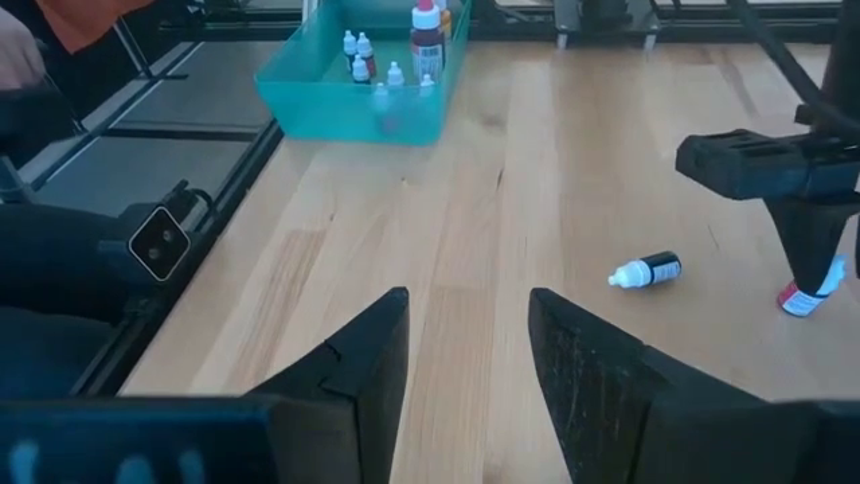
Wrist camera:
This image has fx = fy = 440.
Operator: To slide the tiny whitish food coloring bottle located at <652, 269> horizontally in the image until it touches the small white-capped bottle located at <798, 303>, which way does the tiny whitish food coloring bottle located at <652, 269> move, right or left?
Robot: Right
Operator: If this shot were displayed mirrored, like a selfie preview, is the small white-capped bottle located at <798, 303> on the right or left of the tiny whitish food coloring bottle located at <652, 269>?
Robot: Left
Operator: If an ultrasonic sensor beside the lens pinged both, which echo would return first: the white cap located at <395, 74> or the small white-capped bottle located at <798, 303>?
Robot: The small white-capped bottle
